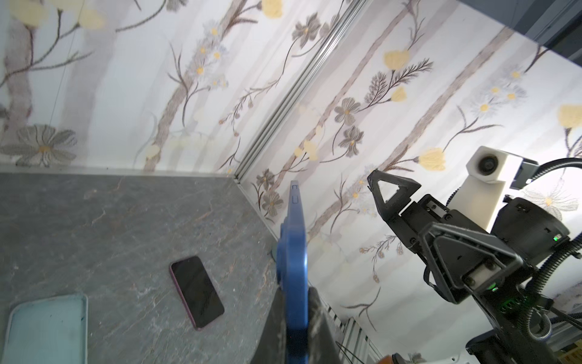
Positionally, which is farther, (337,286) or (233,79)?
(337,286)

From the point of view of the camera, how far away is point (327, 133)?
79.9 centimetres

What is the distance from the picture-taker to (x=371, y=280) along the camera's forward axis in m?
0.73

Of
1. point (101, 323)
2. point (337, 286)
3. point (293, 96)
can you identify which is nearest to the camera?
point (101, 323)

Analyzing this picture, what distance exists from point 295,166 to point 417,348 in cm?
72.2

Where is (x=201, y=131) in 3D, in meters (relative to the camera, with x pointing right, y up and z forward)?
(-0.328, 0.151, 0.688)

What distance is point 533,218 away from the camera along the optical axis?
9.13 inches

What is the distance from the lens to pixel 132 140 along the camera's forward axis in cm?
54.7

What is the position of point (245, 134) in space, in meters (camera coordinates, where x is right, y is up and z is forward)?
(-0.220, 0.175, 0.852)

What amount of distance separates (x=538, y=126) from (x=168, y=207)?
102.5 cm

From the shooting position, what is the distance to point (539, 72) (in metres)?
0.54

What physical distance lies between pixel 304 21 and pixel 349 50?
0.647 ft

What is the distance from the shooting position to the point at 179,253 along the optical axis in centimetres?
49.0

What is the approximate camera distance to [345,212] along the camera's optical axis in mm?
771

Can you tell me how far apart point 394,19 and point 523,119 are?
0.48 meters

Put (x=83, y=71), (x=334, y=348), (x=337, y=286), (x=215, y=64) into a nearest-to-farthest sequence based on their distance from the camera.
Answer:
(x=334, y=348) → (x=83, y=71) → (x=215, y=64) → (x=337, y=286)

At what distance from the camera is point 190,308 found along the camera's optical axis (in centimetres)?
41.8

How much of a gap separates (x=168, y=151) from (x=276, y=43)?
476 mm

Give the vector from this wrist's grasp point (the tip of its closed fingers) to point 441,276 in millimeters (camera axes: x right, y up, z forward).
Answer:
(124, -27, 81)

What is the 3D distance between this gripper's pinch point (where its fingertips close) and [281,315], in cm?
2.2

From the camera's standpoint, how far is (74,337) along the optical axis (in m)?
0.29

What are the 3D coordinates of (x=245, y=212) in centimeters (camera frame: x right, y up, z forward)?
(-20.3, -11.8, 78.0)

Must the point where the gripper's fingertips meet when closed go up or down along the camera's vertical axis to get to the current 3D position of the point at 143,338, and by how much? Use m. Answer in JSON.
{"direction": "down", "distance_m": 0.201}

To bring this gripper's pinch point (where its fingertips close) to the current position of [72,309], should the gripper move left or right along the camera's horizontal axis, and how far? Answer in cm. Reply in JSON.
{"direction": "left", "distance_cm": 34.7}

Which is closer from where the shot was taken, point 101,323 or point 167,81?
point 101,323

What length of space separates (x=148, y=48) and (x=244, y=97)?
30.4cm

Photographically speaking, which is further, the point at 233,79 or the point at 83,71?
the point at 233,79
